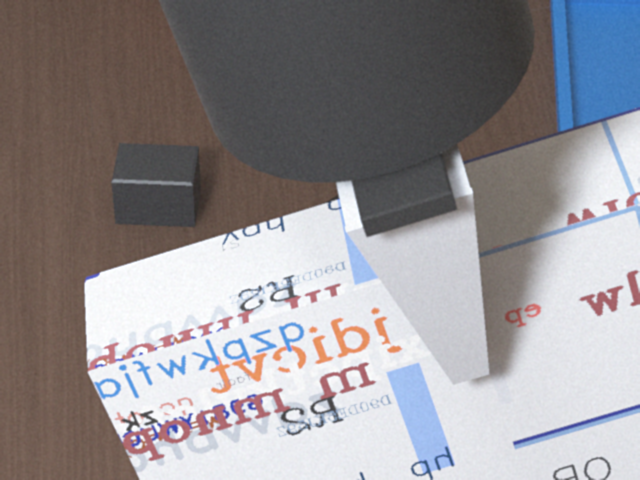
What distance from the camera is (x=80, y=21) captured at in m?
1.063

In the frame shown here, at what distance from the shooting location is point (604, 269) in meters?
0.531

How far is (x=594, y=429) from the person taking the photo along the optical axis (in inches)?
22.15

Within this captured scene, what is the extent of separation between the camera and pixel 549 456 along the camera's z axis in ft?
1.859

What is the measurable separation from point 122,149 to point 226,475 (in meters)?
0.411

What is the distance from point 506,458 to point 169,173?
1.316 feet

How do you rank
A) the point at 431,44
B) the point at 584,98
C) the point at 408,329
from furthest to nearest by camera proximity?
the point at 584,98
the point at 408,329
the point at 431,44

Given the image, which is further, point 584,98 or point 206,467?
point 584,98

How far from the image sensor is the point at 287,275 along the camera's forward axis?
1.768ft

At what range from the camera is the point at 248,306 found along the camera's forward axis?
53.4 centimetres

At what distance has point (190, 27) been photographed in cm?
45.8

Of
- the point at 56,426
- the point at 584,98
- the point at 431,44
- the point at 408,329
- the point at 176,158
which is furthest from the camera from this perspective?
the point at 584,98

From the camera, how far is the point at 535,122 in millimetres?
1006

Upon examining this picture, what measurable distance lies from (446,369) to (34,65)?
54.8cm

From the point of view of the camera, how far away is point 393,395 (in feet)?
1.798

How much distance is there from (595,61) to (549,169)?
0.503 meters

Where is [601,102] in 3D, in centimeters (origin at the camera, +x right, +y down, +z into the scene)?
(13.3, -6.5, 101.2)

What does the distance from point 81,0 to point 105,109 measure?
0.286 feet

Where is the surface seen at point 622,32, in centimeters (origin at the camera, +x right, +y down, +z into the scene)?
(14.8, -10.2, 105.1)

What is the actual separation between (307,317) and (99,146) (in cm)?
47.8

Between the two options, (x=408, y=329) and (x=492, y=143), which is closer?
(x=408, y=329)

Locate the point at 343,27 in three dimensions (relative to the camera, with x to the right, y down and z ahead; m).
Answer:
(0.005, -0.044, 0.442)

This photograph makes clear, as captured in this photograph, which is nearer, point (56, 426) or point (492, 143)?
point (56, 426)
